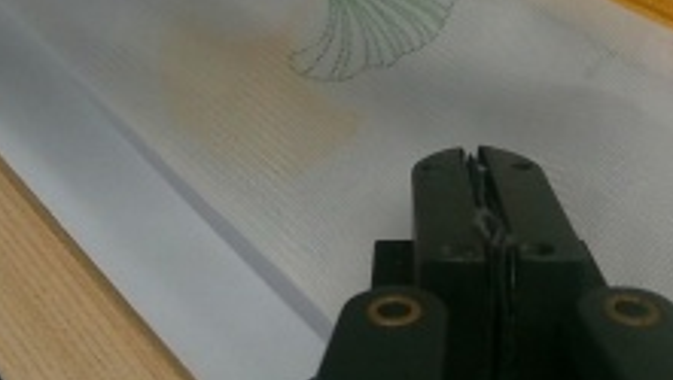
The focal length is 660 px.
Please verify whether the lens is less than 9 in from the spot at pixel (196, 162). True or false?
true

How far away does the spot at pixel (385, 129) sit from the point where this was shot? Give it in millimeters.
130

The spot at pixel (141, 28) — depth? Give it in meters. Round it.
0.16

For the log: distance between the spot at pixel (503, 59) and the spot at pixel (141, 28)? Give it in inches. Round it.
3

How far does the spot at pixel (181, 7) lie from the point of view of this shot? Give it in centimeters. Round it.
16

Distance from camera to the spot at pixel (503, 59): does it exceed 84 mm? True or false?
true

